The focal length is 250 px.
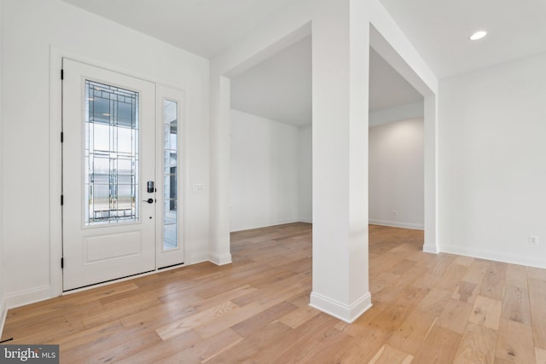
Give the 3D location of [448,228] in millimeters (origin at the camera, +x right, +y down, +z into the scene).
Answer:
(2980, 783, 4227)

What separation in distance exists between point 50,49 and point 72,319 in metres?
2.62

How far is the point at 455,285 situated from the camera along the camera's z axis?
286 cm

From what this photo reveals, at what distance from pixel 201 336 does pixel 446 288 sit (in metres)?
2.62

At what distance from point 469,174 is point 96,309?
526 centimetres

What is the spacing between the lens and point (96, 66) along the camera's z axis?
281cm

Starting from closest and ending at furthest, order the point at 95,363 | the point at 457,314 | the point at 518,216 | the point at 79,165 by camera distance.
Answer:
the point at 95,363, the point at 457,314, the point at 79,165, the point at 518,216

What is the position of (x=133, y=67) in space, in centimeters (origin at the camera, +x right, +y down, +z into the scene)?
(-173, -142, 308)

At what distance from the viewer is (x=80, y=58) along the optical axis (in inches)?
106

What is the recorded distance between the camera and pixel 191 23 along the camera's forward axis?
2.94m

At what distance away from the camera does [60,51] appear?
2590 millimetres

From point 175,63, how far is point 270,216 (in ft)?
15.3

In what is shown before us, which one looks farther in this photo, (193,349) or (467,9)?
(467,9)

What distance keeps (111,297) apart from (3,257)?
0.98m

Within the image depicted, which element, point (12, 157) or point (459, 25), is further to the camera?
point (459, 25)

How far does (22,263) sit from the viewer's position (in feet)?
7.80

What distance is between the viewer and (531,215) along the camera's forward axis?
3.51 meters

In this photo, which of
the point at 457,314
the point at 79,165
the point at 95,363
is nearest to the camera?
the point at 95,363

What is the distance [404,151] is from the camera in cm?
634

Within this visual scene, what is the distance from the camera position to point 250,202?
664 cm

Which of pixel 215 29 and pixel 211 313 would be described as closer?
pixel 211 313

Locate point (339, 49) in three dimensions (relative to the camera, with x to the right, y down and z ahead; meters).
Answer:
(0.57, -1.14, 2.15)

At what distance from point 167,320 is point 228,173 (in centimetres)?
206
